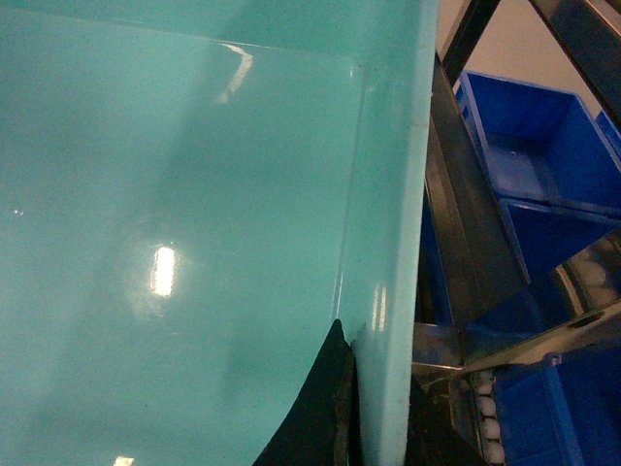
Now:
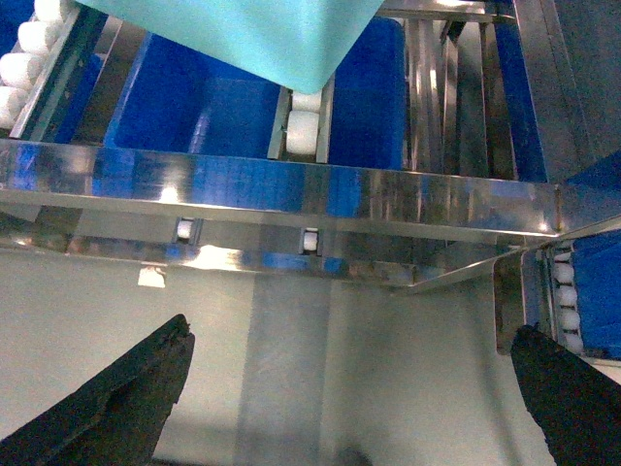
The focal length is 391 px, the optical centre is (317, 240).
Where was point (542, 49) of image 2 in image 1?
[447, 228]
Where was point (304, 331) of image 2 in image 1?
out of view
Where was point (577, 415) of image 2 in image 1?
on the gripper
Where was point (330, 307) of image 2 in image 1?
hidden
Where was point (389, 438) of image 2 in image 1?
out of view
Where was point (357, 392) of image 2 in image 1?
out of view
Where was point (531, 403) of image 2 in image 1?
on the gripper
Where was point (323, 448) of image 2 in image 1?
out of view
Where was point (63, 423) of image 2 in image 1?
on the gripper
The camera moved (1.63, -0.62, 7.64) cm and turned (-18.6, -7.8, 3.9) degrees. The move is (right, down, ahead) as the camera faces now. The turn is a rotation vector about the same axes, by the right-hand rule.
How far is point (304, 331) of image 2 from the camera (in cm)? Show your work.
Same point in image 1: out of view, so can't triangulate
Depth by eye ≈ 90.6 cm
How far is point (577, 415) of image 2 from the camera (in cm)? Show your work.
Same point in image 1: it moves with the camera, so can't triangulate
Depth by eye ≈ 7.9 cm
